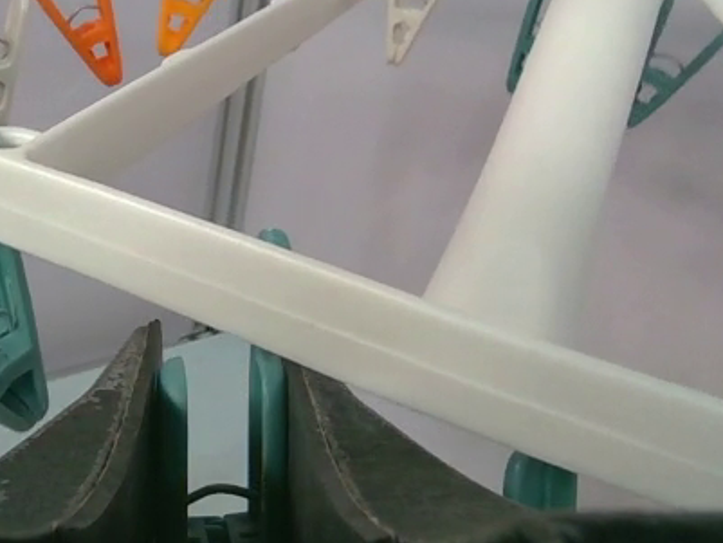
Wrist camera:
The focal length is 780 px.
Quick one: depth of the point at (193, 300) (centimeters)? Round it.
13 cm, roughly.
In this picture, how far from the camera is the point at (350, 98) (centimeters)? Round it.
Close to 68 cm.
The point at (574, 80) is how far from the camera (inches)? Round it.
It's roughly 7 in from the lens.
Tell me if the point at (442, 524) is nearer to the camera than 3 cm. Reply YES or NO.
NO.
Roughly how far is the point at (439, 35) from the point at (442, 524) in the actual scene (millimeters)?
572 mm or so.
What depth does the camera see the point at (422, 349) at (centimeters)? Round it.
12 cm from the camera.
